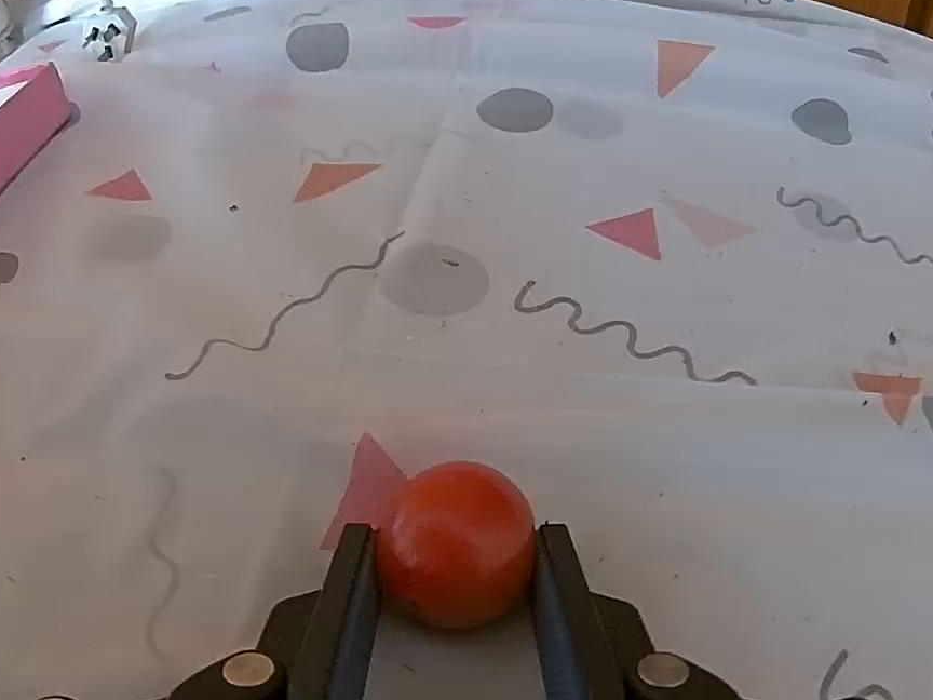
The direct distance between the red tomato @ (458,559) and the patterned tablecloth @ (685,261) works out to 126 mm.
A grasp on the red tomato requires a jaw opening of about 26 mm.
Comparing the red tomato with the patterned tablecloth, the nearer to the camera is the red tomato.
